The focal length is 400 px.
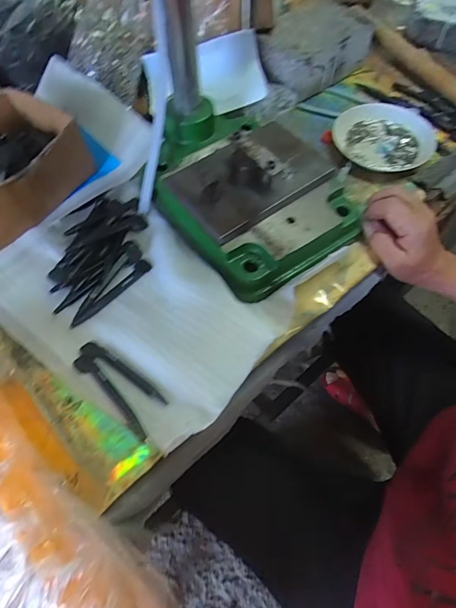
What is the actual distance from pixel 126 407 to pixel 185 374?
0.188 ft

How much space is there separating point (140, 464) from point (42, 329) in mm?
156

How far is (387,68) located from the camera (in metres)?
0.549

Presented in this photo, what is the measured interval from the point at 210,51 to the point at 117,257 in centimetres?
28.2

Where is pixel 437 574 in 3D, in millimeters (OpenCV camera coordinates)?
(128, 165, 244)

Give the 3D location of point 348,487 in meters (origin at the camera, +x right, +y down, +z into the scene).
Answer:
(0.132, 0.200, 0.437)

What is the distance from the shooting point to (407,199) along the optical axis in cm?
38.8

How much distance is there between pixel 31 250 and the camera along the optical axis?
1.345 feet

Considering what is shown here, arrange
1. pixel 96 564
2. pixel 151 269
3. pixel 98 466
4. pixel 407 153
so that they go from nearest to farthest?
1. pixel 96 564
2. pixel 98 466
3. pixel 151 269
4. pixel 407 153

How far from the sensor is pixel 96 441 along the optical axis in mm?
329

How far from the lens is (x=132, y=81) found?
0.496 m

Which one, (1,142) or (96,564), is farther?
(1,142)

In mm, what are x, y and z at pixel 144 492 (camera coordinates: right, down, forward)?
(-67, 151, 322)

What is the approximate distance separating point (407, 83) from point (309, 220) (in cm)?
29.1

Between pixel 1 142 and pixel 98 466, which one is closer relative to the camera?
pixel 98 466

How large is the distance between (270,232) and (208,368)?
144 millimetres

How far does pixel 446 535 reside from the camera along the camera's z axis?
0.874ft

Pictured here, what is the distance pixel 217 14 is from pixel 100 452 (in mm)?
491

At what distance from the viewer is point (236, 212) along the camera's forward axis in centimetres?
38.3

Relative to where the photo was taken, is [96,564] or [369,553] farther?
[369,553]

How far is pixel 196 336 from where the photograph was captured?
1.117ft

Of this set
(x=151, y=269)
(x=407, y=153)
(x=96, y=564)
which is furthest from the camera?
(x=407, y=153)

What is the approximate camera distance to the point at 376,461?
791 millimetres
